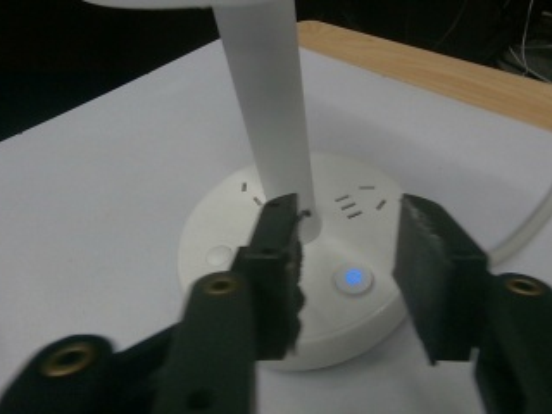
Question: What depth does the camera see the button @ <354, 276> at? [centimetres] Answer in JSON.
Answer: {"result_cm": 15.5}

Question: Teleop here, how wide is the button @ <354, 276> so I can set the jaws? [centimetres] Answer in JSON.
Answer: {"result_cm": 1.6}

